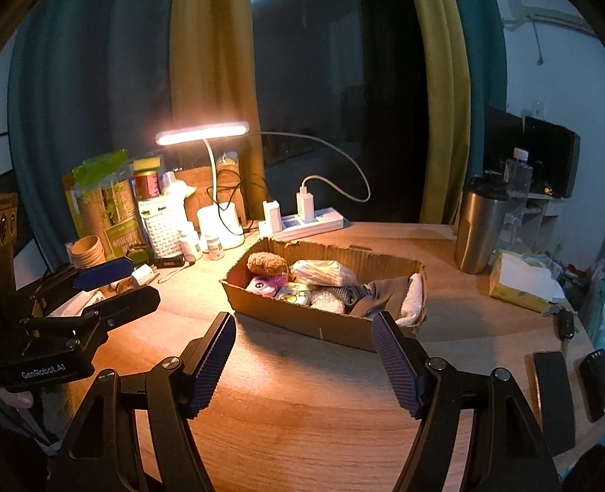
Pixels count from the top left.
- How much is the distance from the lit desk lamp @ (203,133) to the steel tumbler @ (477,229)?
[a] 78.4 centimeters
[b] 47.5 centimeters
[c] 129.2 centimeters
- b
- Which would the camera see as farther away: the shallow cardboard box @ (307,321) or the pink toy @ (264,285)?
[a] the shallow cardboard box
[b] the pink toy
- b
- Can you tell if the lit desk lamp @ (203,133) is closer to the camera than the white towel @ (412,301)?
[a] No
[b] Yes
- a
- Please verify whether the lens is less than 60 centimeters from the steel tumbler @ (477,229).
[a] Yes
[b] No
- a
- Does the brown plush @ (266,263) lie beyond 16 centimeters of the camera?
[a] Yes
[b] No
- a
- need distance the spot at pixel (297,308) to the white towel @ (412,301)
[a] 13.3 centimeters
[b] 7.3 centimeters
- a
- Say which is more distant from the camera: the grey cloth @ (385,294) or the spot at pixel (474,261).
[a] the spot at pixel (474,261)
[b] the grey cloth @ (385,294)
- a
